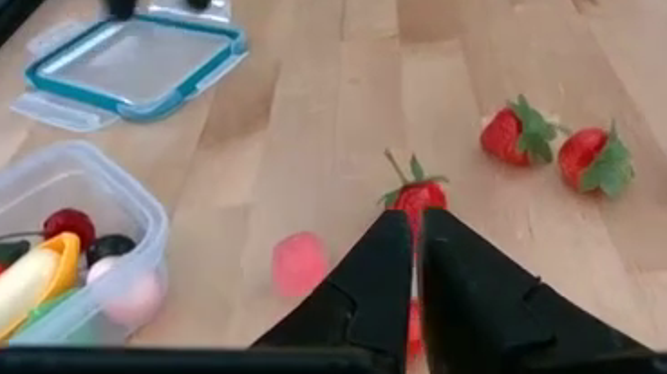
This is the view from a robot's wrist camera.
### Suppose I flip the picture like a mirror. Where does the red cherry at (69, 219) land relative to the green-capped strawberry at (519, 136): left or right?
right

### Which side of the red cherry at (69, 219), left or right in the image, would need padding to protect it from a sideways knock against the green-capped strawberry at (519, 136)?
right

